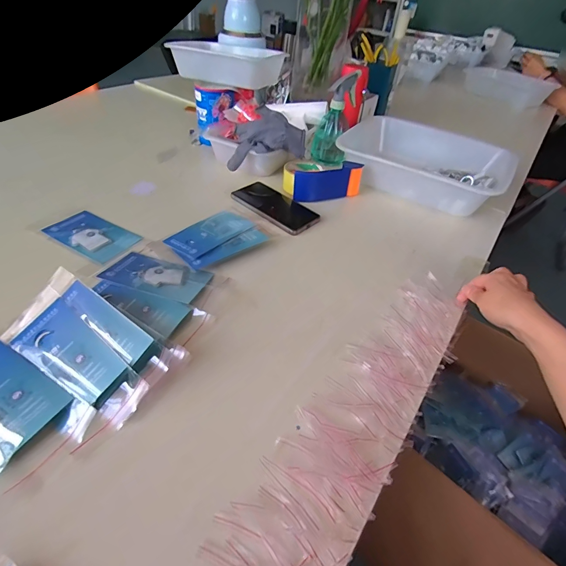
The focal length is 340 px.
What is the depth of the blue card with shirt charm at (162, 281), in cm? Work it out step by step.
Edges: (98, 275), (212, 277)
Real size: about 15.8 cm
Size in pixels = sqrt((212 - 98)^2 + (277 - 275)^2) = 114 px
Depth = focal length * real size / size in pixels = 340 * 15.8 / 114 = 47.1 cm
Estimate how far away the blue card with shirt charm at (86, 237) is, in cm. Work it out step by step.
Edges: (41, 230), (142, 238)
Real size: about 16.0 cm
Size in pixels = sqrt((142 - 41)^2 + (238 - 230)^2) = 101 px
Depth = focal length * real size / size in pixels = 340 * 16.0 / 101 = 53.9 cm
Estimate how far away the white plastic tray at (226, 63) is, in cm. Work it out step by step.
Edges: (164, 45), (284, 61)
Real size: about 27.9 cm
Size in pixels = sqrt((284 - 164)^2 + (61 - 45)^2) = 121 px
Depth = focal length * real size / size in pixels = 340 * 27.9 / 121 = 78.4 cm
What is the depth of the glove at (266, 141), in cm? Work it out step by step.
Edges: (234, 133), (305, 133)
Real size: about 14.7 cm
Size in pixels = 305 - 234 = 71 px
Depth = focal length * real size / size in pixels = 340 * 14.7 / 71 = 70.4 cm
